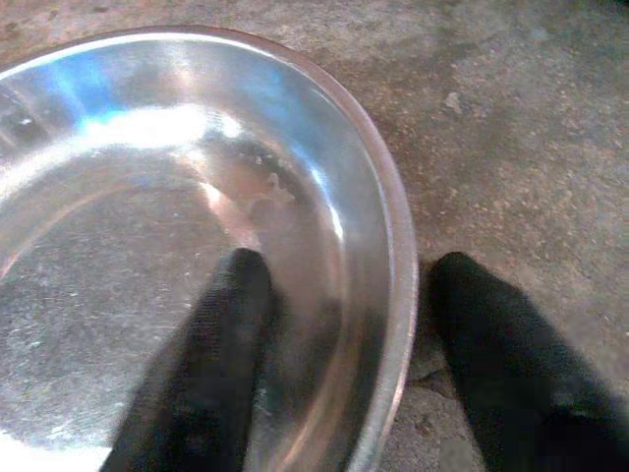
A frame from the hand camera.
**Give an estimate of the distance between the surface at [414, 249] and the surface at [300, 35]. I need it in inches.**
5.1 inches

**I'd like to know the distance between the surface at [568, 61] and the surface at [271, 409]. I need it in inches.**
5.9 inches

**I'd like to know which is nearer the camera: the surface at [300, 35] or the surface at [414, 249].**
The surface at [414, 249]

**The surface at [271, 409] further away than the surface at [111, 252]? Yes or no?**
No

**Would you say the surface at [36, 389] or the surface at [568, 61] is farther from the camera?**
The surface at [568, 61]

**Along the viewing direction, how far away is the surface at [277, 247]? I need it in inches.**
4.7 inches

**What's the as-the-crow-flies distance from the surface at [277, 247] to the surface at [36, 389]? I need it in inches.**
2.9 inches

